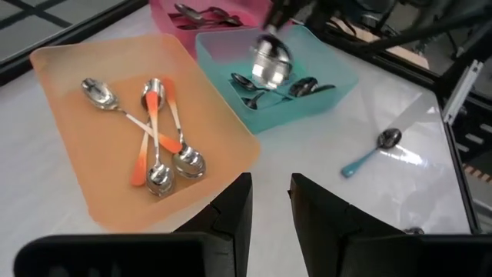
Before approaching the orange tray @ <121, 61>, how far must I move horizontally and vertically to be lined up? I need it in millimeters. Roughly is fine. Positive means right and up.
(-199, +40)
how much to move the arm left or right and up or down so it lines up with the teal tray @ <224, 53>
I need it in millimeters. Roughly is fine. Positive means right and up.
(-54, +50)
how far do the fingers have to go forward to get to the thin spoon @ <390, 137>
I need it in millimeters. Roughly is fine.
332
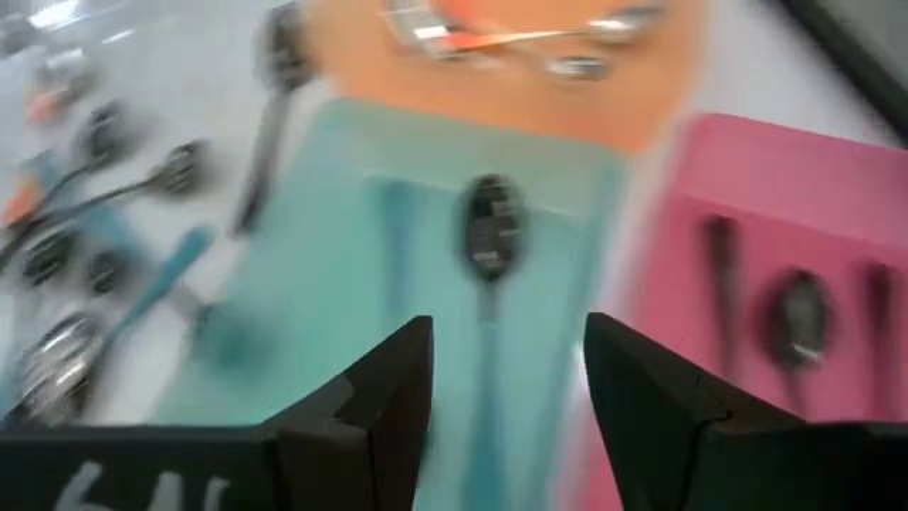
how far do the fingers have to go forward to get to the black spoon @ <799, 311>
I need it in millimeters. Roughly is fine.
133
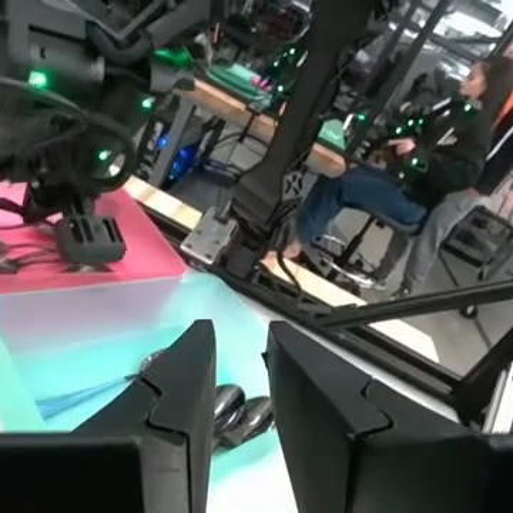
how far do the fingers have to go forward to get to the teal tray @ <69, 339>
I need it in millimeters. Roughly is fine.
268
